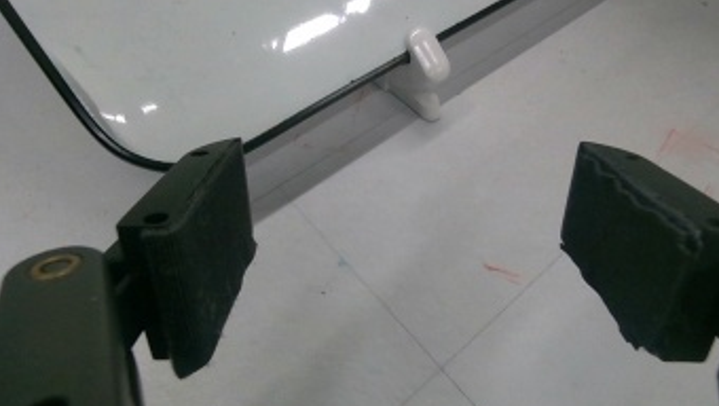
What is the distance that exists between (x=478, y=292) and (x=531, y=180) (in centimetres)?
5.6

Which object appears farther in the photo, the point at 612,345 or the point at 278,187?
the point at 278,187

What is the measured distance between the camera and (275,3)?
0.523ft

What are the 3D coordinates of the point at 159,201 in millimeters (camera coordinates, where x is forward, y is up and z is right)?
(83, 0, -35)

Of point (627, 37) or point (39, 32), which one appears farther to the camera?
point (627, 37)

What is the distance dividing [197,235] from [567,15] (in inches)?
9.47

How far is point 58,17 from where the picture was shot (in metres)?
0.134

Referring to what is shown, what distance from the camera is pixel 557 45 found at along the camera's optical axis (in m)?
0.231

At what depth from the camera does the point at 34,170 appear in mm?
190

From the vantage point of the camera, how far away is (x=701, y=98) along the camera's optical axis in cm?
21.0

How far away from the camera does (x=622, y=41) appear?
0.766 ft

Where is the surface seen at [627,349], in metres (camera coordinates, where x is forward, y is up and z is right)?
(0.145, -0.049, 0.088)

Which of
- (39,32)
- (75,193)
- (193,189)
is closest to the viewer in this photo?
(193,189)

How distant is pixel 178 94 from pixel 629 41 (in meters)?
0.221

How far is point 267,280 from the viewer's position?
0.161 meters

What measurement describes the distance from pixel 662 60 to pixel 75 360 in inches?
10.58

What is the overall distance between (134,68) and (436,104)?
0.382 feet

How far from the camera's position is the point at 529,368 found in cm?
14.3

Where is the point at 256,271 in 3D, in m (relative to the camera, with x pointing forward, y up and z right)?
(0.164, -0.024, -0.036)

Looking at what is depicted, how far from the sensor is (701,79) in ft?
0.714

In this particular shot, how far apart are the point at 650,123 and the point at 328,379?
0.178 meters

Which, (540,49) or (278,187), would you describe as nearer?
(278,187)

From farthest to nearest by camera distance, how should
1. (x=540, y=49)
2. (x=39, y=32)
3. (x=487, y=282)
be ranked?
(x=540, y=49) > (x=487, y=282) > (x=39, y=32)
